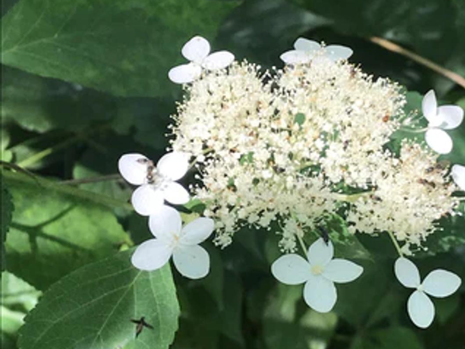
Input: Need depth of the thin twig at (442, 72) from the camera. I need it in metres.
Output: 0.437 metres
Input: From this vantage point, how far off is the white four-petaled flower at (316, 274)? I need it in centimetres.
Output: 25.7 centimetres
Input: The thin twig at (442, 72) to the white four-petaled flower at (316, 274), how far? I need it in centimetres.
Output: 19.9 centimetres
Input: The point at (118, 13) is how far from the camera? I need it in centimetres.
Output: 33.9 centimetres
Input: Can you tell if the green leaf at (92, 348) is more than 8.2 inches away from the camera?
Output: Yes
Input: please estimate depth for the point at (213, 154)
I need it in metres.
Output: 0.264 metres
